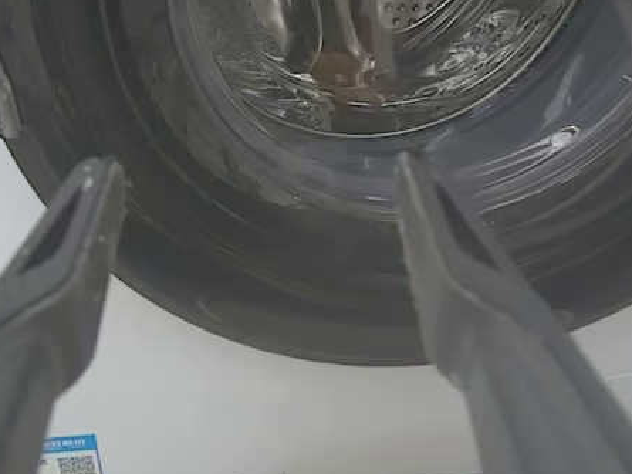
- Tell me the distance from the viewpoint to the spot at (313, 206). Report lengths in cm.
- 43.5 cm.
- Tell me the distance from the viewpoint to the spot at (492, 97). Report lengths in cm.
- 47.7 cm.
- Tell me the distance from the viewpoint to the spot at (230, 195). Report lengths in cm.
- 41.4 cm.
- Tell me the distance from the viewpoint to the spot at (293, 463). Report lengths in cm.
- 61.5 cm.
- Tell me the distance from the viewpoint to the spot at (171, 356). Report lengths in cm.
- 51.1 cm.
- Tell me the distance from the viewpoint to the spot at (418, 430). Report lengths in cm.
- 61.7 cm.
